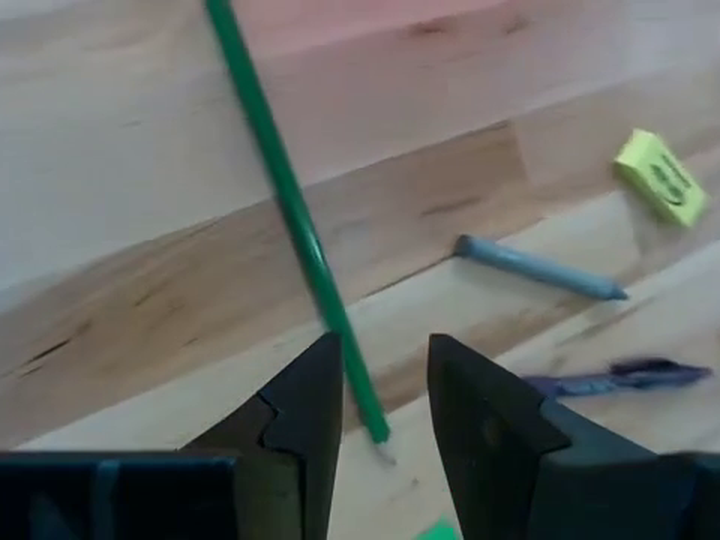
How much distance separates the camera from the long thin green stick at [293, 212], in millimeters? ~164 mm
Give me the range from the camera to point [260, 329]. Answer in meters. ~0.163 m
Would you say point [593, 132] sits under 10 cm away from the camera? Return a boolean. false
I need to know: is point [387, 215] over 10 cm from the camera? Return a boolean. true
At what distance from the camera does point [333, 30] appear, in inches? ~6.7 in
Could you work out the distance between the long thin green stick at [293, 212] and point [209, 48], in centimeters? ~5.9 cm
